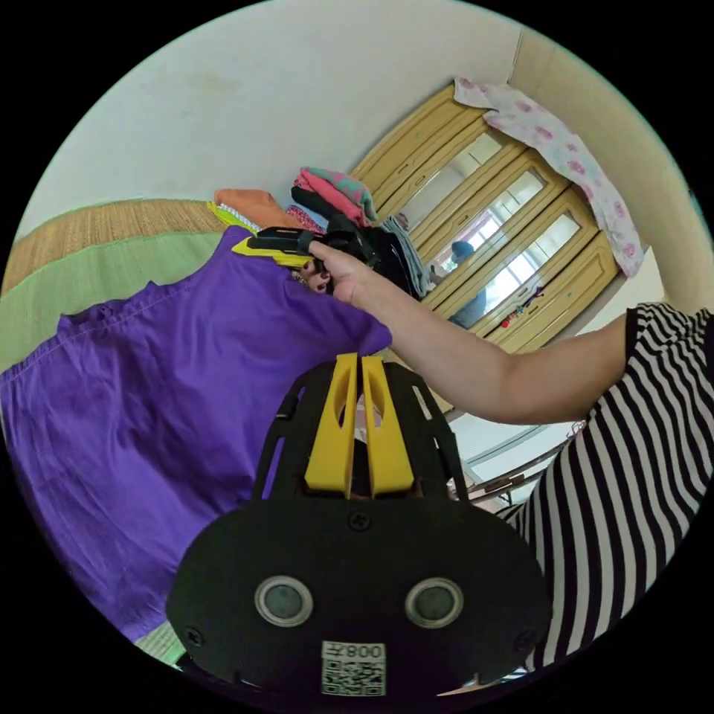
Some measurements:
1. Let me know the depth of the surface at (361, 192).
75.9 centimetres
2. Need to know the nearer one: the surface at (514, 307) or the surface at (454, 520).
The surface at (454, 520)
3. I'm trying to tell which is farther from the camera, the surface at (221, 201) or the surface at (343, 510).
The surface at (221, 201)
4. The surface at (477, 316) is less than 200 centimetres from camera, true? Reply YES or NO.
YES
5. Give the depth of the surface at (207, 239) relative to the camera.
44.2 centimetres
